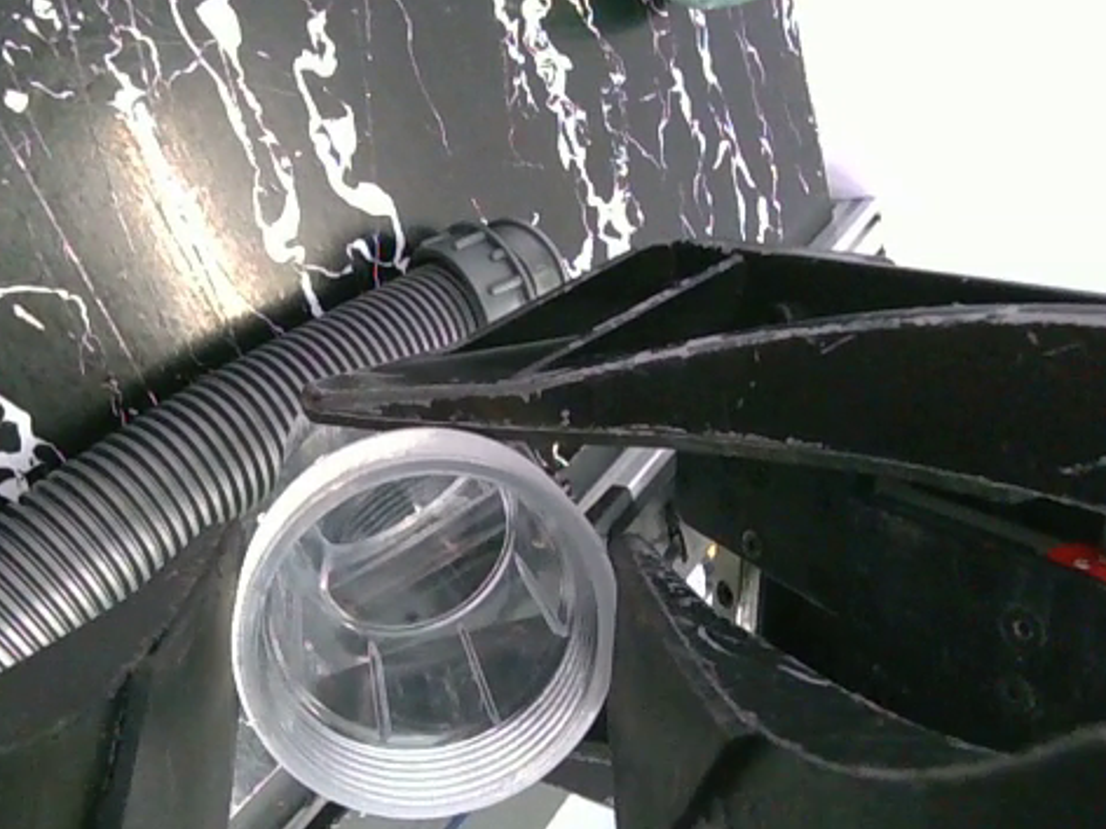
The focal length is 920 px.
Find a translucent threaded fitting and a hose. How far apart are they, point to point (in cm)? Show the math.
Translucent threaded fitting: pixel (420, 621), depth ≈ 15.7 cm
Hose: pixel (108, 504), depth ≈ 27.4 cm
Offset in the image plane ≈ 9.6 cm
Depth offset = 27.4 − 15.7 = 11.7 cm
Distance = √(offset in the image plane² + depth offset²) = √(9.6² + 11.7²) = 15.1 cm
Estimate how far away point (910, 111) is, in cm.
66.0
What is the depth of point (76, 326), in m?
0.292
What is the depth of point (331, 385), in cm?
16.0
